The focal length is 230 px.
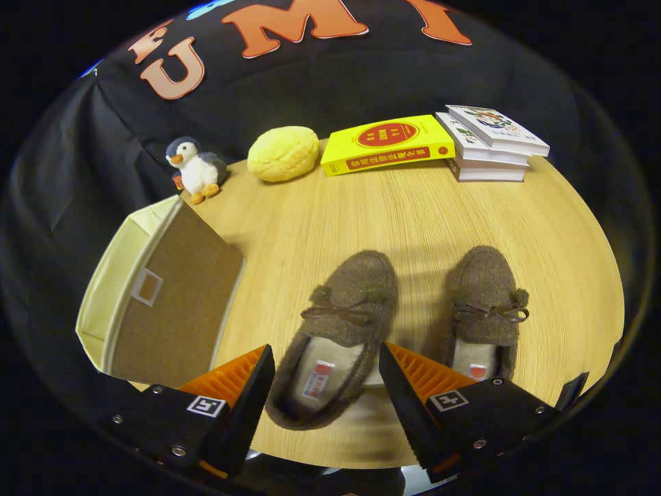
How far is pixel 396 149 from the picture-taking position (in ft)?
1.20

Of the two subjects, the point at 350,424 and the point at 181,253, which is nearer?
the point at 350,424

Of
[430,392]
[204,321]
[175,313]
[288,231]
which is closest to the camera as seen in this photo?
[430,392]

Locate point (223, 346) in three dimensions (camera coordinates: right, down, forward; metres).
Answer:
(-0.159, 0.167, 0.278)

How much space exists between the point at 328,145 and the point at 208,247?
1.210 ft

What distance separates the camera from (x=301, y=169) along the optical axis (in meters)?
0.45

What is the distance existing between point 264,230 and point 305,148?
0.21 metres

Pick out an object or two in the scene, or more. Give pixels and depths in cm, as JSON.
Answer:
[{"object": "yellow bun-shaped cushion", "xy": [284, 153], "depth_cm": 41.0}, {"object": "fabric storage box", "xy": [152, 296], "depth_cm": 18.0}, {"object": "yellow book", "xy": [386, 143], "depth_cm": 38.3}, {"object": "round wooden table", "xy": [428, 213], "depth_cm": 32.9}, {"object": "plush penguin", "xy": [195, 169], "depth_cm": 49.3}]

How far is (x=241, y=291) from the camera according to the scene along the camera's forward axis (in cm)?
33.5

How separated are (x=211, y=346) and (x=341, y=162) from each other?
1.412ft

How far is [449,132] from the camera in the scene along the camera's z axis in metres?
0.37

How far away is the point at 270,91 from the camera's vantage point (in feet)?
1.62

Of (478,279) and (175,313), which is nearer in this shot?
(478,279)

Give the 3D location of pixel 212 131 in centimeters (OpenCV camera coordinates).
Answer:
(-42.5, -49.6, 63.8)

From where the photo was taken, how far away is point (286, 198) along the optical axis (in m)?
0.45

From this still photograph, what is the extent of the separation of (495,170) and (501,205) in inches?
3.44

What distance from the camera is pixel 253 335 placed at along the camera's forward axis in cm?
27.9

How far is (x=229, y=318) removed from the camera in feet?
1.01
